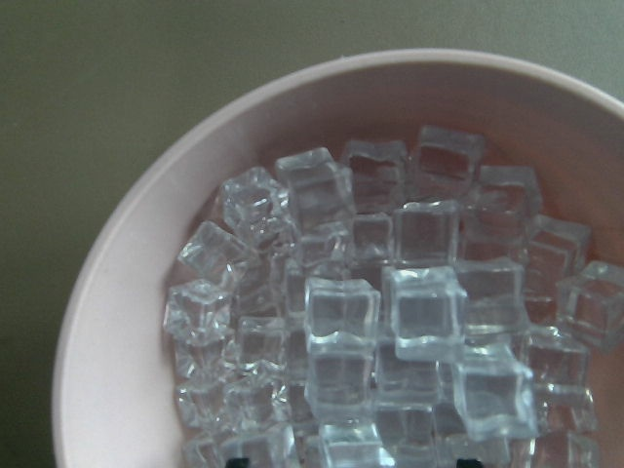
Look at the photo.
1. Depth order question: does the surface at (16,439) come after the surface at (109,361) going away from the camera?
Yes.
